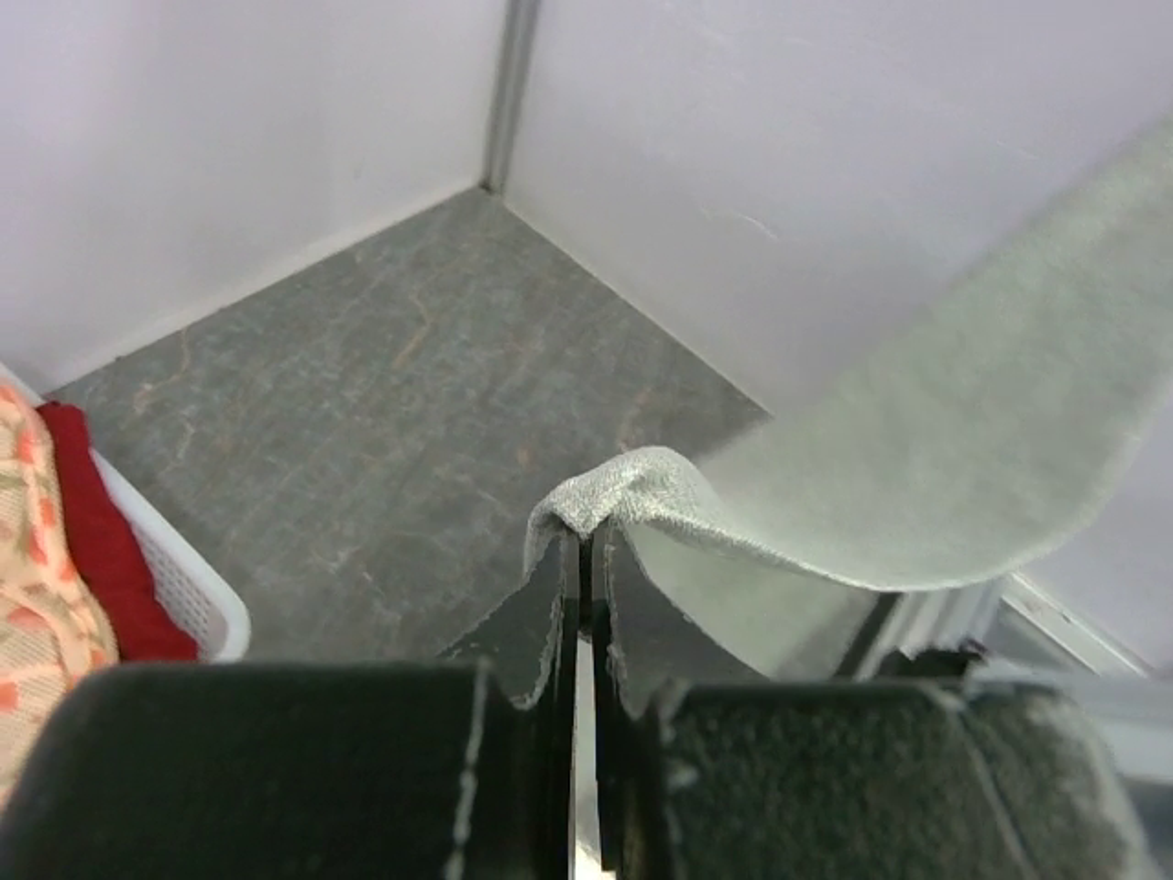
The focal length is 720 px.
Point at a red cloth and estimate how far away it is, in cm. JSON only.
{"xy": [103, 549], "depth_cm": 50.1}
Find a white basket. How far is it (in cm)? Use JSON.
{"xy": [202, 604], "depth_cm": 49.9}
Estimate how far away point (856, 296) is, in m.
0.75
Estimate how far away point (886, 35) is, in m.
0.60
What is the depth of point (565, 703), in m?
0.07
